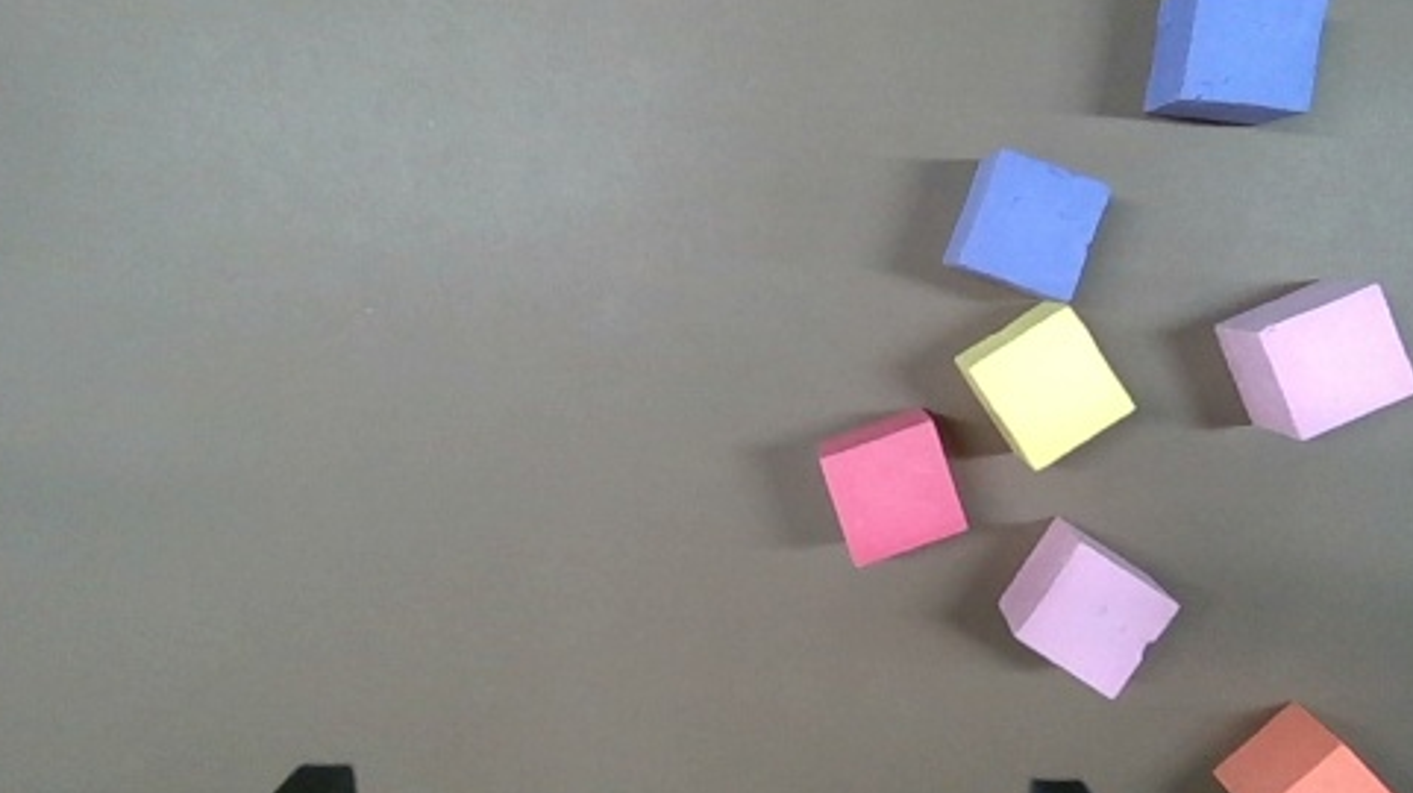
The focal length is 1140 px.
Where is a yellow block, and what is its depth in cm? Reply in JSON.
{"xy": [1038, 377], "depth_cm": 56.5}
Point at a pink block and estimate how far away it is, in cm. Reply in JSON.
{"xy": [1079, 600], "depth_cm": 57.8}
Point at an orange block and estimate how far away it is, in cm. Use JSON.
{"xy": [1299, 782], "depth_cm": 58.4}
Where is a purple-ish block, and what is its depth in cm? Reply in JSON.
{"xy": [1320, 362], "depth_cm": 55.5}
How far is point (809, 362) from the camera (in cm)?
62.7
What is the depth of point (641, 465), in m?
0.637
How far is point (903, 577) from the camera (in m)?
0.640
